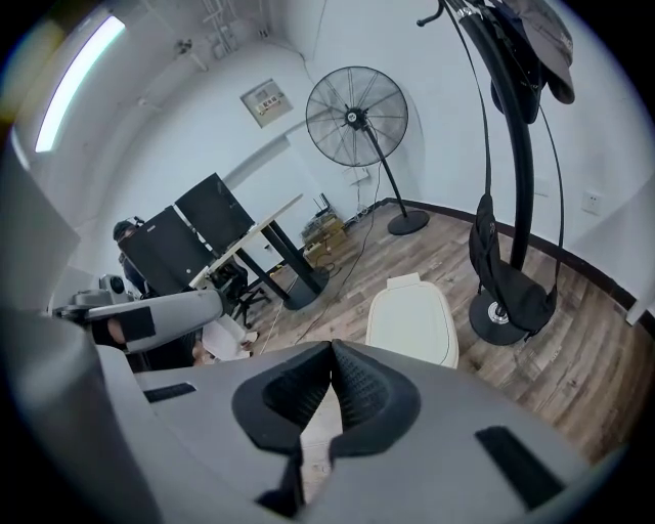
How far does the spot at pixel [398, 274] lie from the point of view of this shot? Use a full sentence. Answer: The estimated depth of the spot at pixel [398, 274] from the camera is 3.7 ft.
What distance is the spot at pixel [289, 292] from the camera at? Use a full sentence. Answer: The spot at pixel [289, 292] sits 6.0 ft from the camera.
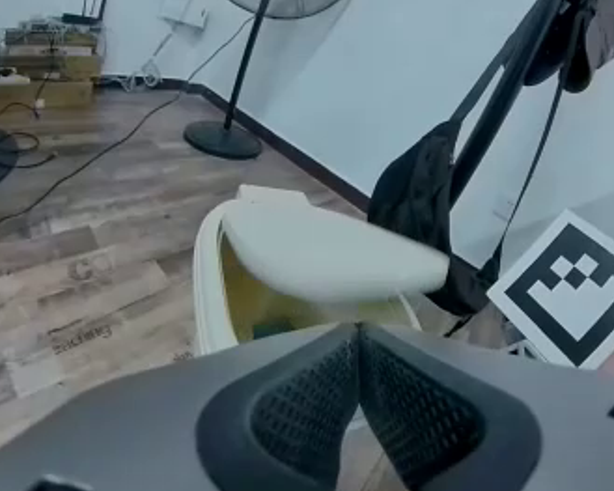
How far does the black bag seen at [413, 195] lie from the point of view of this shot? Use a full sentence. Answer: The estimated depth of the black bag seen at [413, 195] from the camera is 1.6 ft.
What distance is the spot at pixel [333, 92] from the camera at? Use a full sentence. Answer: The spot at pixel [333, 92] sits 4.4 ft from the camera.
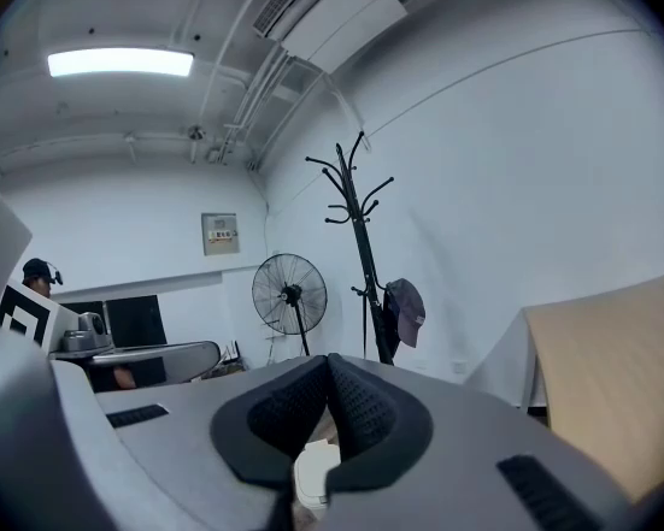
How far does the spot at pixel [340, 214] lie from the point of view of this shot? Use a full sentence. Answer: The estimated depth of the spot at pixel [340, 214] from the camera is 5.9 ft.
What distance is the spot at pixel [415, 147] from the camera at? Use a full sentence. Answer: The spot at pixel [415, 147] sits 3.9 ft from the camera.
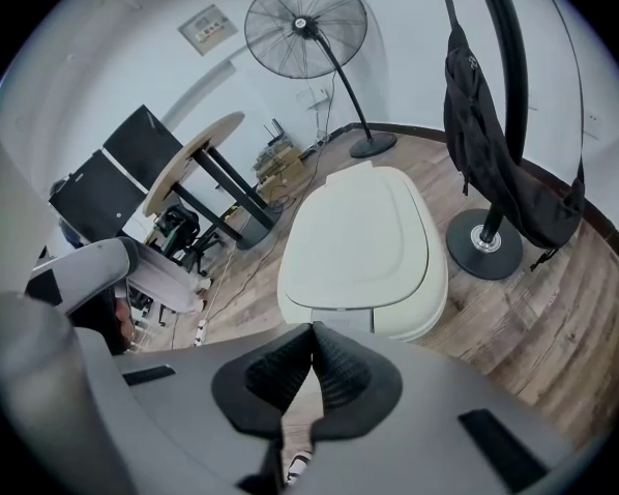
How far does the spot at pixel [219, 265] lie from the point of view of this shot? Use a full sentence. Answer: The estimated depth of the spot at pixel [219, 265] from the camera is 5.0 ft.
What distance is the spot at pixel [284, 188] from the camera at? Use a full sentence. Answer: The spot at pixel [284, 188] sits 5.5 ft from the camera.
